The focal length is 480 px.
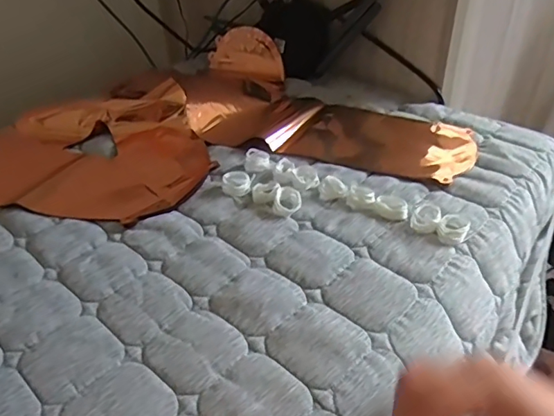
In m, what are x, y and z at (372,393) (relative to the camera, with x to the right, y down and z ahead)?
(0.066, 0.128, 0.330)

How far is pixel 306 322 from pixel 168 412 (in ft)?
0.39

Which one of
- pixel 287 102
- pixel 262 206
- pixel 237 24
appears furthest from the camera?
pixel 237 24

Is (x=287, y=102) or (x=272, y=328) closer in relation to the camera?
(x=272, y=328)

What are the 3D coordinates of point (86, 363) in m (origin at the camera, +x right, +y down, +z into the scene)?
(-0.142, 0.116, 0.357)

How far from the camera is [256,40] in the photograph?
2.330ft

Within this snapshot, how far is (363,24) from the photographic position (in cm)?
63.9

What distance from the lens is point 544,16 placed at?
0.86 meters

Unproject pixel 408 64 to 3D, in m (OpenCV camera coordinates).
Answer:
(0.178, -0.194, 0.646)

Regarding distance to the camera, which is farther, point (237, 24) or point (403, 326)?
point (237, 24)

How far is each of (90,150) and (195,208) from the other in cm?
18.5

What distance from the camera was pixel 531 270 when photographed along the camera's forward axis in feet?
1.99

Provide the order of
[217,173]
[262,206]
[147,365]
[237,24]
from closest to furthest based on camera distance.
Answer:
[147,365] < [262,206] < [217,173] < [237,24]

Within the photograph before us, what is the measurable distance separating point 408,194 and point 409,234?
0.06m

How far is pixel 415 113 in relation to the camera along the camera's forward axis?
617mm

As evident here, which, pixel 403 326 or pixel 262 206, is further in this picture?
pixel 262 206

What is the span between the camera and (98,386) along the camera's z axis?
0.34m

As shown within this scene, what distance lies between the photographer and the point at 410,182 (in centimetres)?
50.6

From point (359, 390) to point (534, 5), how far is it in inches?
29.92

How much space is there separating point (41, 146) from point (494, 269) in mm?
527

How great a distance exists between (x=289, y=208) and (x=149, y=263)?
0.15 m

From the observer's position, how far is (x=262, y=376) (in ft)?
1.12

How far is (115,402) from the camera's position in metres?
0.33
